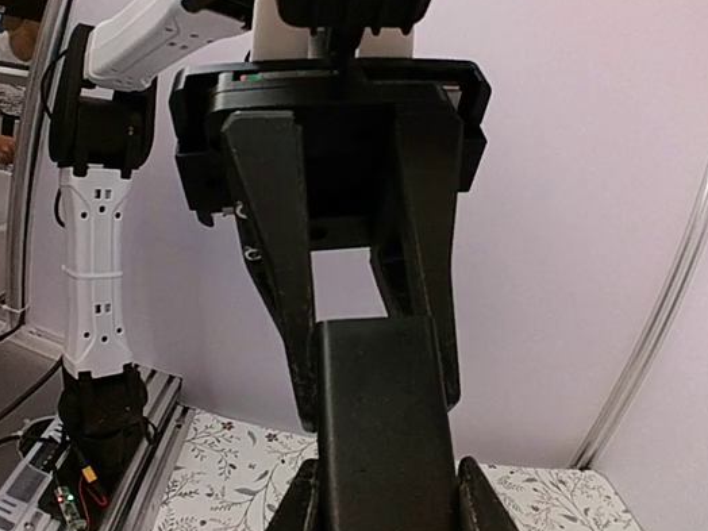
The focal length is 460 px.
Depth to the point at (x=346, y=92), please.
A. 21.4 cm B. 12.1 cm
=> B
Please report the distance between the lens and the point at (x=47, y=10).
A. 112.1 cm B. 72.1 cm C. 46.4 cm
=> C
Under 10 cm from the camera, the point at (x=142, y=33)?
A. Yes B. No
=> B
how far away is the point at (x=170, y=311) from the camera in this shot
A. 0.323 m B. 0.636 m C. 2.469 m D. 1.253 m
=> B
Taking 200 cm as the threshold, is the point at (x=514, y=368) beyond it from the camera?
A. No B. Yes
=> A
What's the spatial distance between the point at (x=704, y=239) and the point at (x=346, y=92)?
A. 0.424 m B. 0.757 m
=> B
